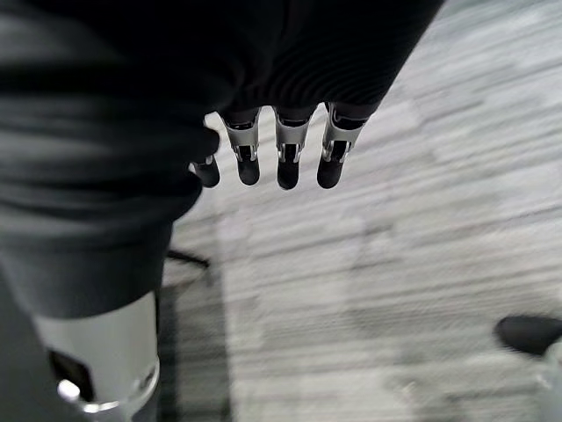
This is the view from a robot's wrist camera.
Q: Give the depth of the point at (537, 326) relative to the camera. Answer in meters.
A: Depth: 0.447 m.
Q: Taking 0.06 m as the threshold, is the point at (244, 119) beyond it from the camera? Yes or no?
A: yes
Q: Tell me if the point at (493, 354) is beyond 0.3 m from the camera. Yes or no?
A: yes
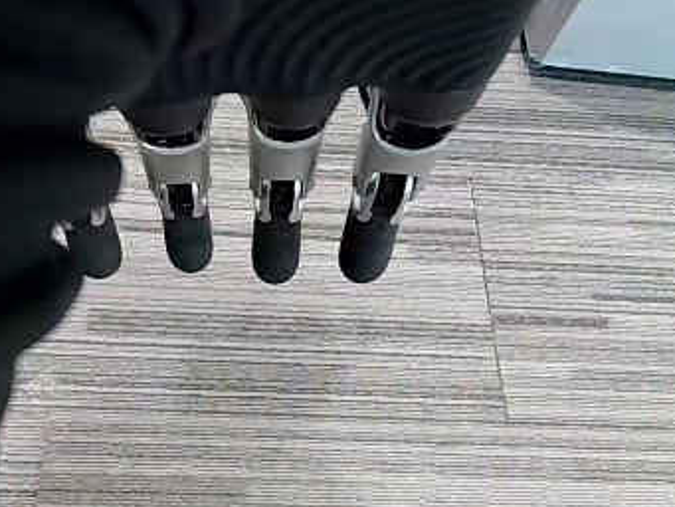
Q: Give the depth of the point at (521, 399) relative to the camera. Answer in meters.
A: Depth: 0.652 m.
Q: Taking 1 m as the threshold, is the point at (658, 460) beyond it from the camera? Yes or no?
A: no
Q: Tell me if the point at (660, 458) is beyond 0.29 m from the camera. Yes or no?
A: yes
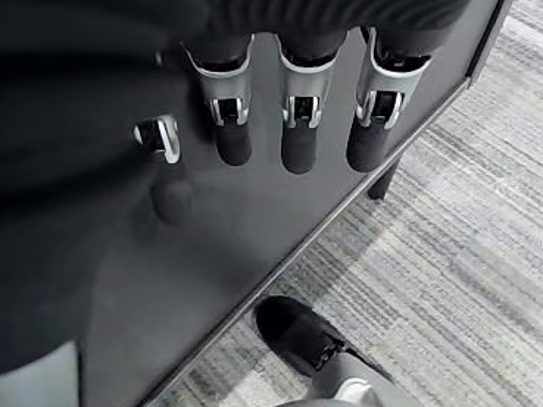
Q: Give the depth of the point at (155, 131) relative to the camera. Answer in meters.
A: Depth: 0.149 m.
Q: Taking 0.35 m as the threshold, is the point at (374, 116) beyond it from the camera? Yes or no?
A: no
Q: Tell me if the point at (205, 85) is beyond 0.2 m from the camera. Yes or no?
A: no
